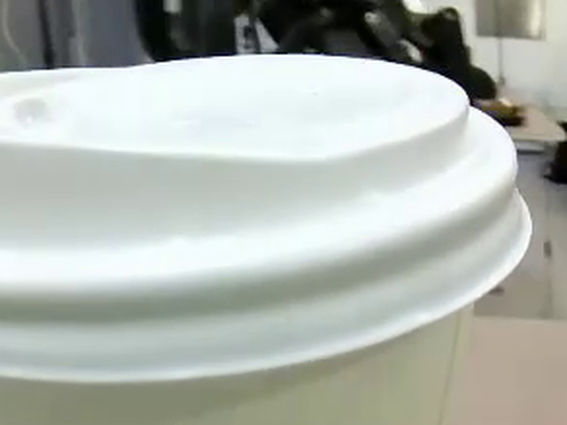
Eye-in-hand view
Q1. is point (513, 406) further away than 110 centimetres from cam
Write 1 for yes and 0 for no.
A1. 0

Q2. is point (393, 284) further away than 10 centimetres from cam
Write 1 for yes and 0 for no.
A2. 0

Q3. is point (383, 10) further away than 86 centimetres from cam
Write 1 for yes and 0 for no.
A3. 0

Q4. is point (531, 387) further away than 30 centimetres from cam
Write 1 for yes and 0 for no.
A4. 1

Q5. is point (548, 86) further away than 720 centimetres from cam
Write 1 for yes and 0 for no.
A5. 0

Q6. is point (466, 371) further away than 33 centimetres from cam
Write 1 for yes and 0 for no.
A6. 1

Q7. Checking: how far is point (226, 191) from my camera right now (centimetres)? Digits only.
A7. 5.9

